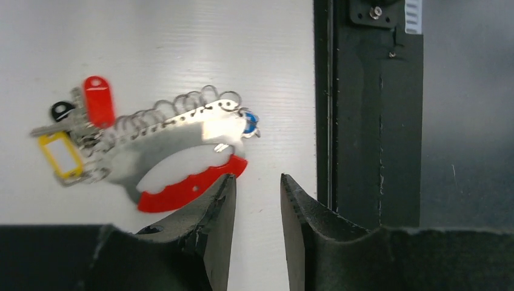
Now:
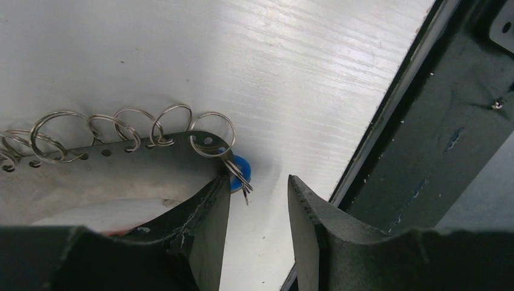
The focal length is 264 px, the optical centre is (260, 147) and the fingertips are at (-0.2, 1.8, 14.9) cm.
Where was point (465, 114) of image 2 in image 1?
[375, 65]
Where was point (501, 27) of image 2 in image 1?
[357, 16]
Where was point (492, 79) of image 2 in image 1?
[377, 42]
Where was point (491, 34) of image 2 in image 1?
[354, 21]
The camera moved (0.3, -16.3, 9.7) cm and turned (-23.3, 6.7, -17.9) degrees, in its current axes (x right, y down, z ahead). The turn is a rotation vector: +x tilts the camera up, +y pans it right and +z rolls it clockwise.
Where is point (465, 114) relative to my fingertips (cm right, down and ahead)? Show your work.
In image 1: (375, 65)
Lens distortion: small
Corrected for the turn = (375, 65) rotated by (23.3, -6.7, 17.9) degrees = (400, -21)
Disparity in y = -21 − 114 = -135 px
Pixels from centre = -21 − 147 = -168 px
Depth = (focal length × move down − pixels from centre × move ahead) ÷ disparity = (264 × (-16.3) − (-168) × 9.7) ÷ (-135) = (-4303.2 − (-1629.6)) ÷ (-135) = -2673.6 ÷ (-135) = 19.8 cm
Right of the camera ≈ 15.6 cm
Down from the camera ≈ -2.5 cm
Offset = (right, down, depth) − fingertips = (15.6, -2.5, 19.8) − (-0.2, 1.8, 14.9) = (15.8, -4.3, 4.9) cm
Between the fingers? no
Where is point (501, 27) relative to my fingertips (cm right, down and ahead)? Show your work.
In image 1: (357, 16)
Lens distortion: small
Corrected for the turn = (357, 16) rotated by (23.3, -6.7, 17.9) degrees = (412, -99)
Disparity in y = -99 − 27 = -126 px
Pixels from centre = -99 − 147 = -246 px
Depth = (focal length × move down − pixels from centre × move ahead) ÷ disparity = (264 × (-16.3) − (-246) × 9.7) ÷ (-126) = (-4303.2 − (-2386.2)) ÷ (-126) = -1917 ÷ (-126) = 15.2 cm
Right of the camera ≈ 14.1 cm
Down from the camera ≈ -7.0 cm
Offset = (right, down, depth) − fingertips = (14.1, -7.0, 15.2) − (-0.2, 1.8, 14.9) = (14.3, -8.8, 0.3) cm
Between the fingers? no
